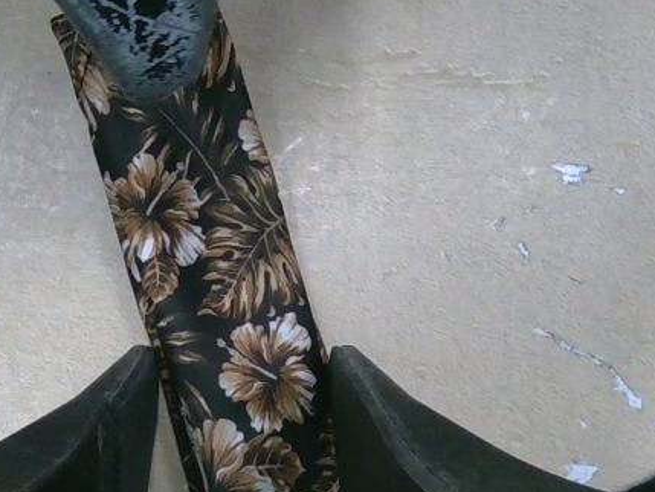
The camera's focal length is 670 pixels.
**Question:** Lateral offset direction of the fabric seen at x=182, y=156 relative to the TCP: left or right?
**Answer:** left

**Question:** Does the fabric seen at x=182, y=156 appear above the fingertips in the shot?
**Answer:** yes

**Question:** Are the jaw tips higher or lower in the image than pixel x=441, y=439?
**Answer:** higher

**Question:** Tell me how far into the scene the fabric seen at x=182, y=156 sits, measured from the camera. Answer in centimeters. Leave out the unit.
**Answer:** 14.4

